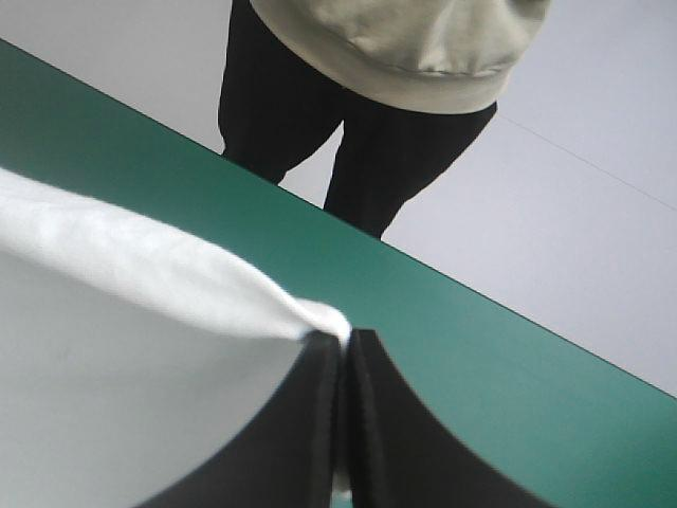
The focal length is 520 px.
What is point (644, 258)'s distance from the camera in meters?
1.86

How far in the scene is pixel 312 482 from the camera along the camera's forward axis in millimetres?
64

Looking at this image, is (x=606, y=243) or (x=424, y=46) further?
(x=606, y=243)

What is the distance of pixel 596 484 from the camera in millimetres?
410

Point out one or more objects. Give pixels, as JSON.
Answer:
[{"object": "T-shirt", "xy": [116, 350]}]

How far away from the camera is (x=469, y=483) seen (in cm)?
6.4

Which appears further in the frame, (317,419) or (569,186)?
(569,186)

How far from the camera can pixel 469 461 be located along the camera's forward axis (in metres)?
0.07

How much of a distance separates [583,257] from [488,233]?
1.180 ft

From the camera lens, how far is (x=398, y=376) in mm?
96

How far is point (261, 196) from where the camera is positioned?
47.1 cm

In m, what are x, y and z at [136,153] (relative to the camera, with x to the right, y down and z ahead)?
(-0.172, -0.065, 0.451)

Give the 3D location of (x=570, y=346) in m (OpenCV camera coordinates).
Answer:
(0.216, 0.108, 0.487)

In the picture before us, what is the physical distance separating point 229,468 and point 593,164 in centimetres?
231.2

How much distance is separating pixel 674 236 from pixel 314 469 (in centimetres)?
232.7

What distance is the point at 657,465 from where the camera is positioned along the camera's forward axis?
44.1 cm

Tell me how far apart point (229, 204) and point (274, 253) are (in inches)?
2.37

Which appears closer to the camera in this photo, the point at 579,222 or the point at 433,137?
the point at 433,137
